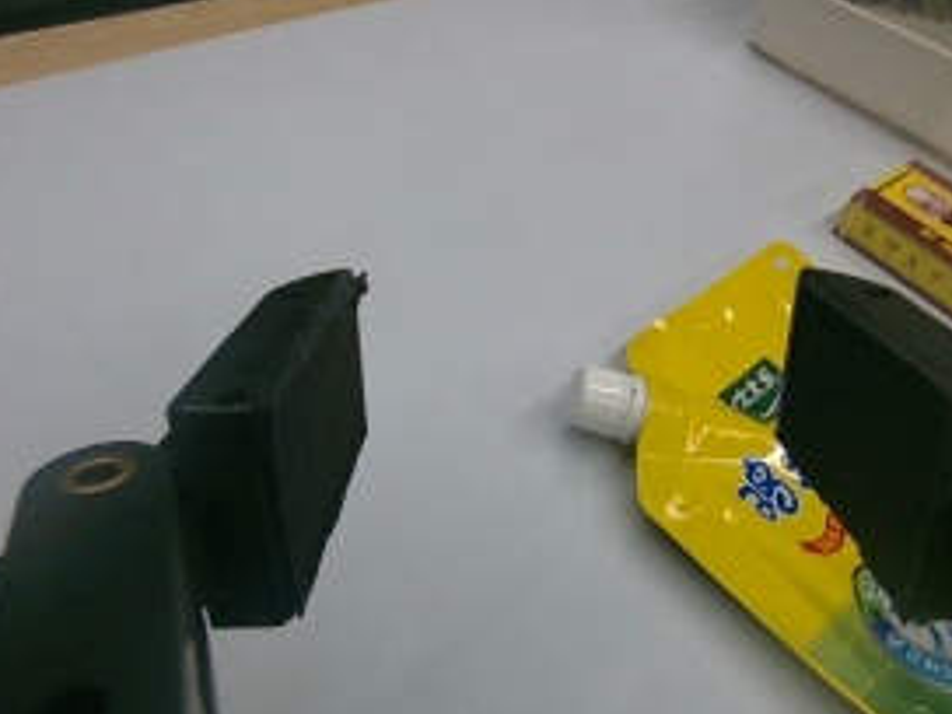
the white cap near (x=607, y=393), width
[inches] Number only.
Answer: 0.9
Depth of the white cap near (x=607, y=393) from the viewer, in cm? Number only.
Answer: 23.3
